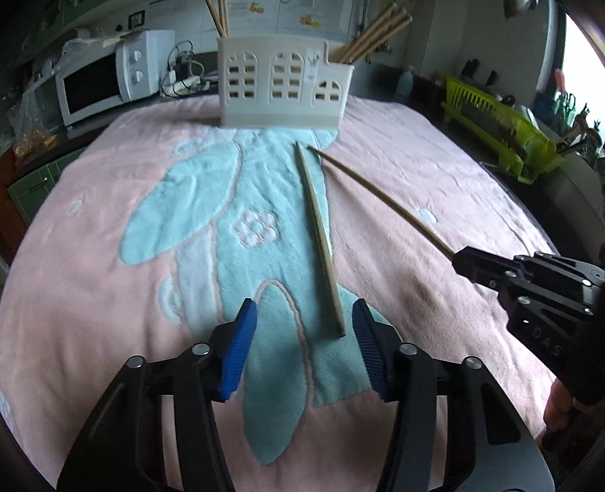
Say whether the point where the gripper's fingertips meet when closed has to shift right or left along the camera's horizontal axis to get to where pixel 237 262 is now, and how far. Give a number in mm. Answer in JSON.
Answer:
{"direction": "left", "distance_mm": 47}

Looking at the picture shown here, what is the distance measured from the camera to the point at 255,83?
0.257 metres

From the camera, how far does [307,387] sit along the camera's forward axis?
110mm

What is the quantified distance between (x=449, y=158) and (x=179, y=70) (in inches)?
33.17

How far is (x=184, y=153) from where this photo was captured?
24.5 centimetres

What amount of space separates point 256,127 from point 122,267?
0.864ft

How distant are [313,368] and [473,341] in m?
0.123

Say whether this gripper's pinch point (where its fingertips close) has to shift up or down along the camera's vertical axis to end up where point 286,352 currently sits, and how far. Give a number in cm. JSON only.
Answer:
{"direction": "down", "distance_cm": 2.7}

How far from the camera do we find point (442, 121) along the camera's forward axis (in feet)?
2.117

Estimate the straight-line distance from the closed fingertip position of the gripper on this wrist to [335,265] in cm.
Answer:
4.6

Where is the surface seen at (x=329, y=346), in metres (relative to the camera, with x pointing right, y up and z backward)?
(0.014, -0.059, -0.127)

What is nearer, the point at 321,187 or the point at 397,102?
the point at 321,187

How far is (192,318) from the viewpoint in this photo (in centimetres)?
12.7

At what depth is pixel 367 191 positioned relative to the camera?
0.748ft

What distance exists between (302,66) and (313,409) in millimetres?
357

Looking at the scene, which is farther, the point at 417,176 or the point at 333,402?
the point at 417,176

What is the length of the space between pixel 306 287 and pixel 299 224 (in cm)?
5.7

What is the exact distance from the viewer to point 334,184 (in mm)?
229

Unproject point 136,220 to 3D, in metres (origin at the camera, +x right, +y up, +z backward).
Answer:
(-0.150, 0.021, -0.168)

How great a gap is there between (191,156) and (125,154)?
4.91 inches

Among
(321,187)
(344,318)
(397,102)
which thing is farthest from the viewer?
(397,102)

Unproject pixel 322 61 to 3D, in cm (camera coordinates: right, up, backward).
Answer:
(2.4, 24.8, -24.3)

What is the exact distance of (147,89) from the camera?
1.599 ft

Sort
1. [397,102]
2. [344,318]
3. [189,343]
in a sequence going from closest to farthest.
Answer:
[189,343] < [344,318] < [397,102]

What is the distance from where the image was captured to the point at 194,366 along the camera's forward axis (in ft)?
0.212

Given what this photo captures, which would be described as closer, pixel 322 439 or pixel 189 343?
pixel 322 439

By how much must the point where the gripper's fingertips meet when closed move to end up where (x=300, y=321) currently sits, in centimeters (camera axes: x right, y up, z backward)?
(-0.3, -1.2, -0.6)
